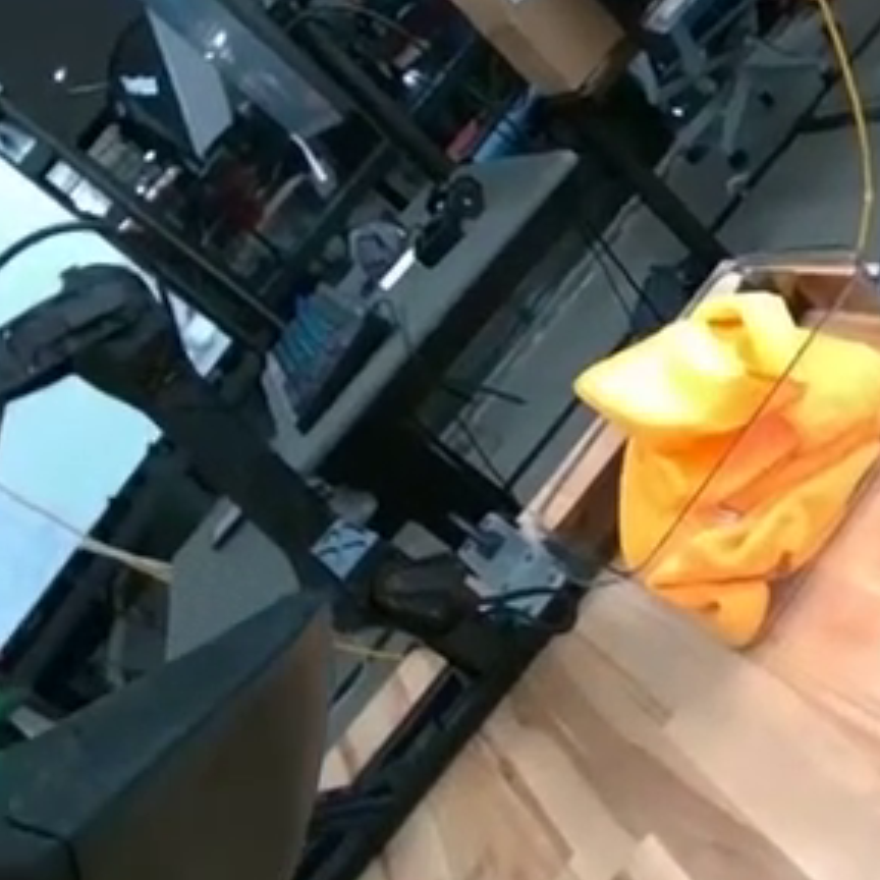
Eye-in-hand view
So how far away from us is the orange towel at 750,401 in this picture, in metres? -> 0.558 m.
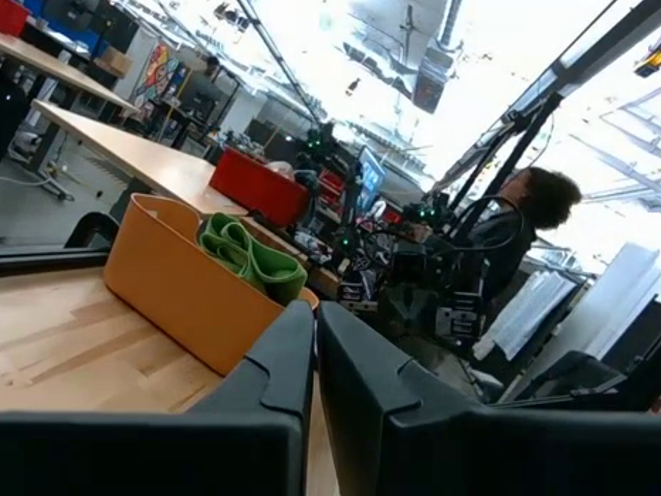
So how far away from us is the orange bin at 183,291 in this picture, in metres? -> 0.554 m.
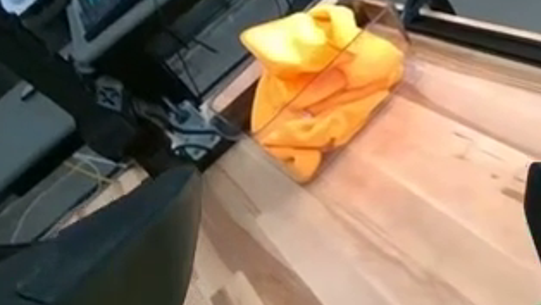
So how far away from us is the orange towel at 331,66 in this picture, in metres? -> 0.629 m.
